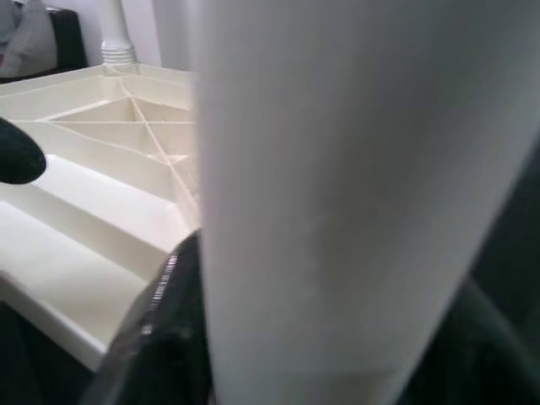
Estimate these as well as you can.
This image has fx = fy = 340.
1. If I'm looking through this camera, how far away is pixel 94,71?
0.467m
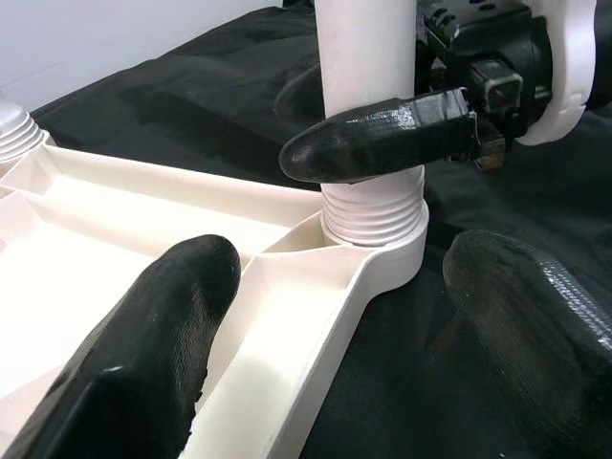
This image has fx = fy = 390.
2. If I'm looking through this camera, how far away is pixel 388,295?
0.191m
